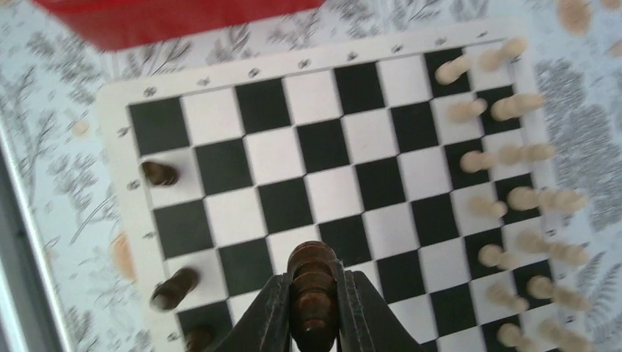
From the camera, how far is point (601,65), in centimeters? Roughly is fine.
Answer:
27 cm
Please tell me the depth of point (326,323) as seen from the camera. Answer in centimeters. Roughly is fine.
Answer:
8 cm
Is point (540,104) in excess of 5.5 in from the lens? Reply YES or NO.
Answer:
YES
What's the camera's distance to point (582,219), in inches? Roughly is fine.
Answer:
10 in
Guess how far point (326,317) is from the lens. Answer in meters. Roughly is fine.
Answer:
0.08 m
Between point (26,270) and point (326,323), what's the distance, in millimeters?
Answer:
249 mm
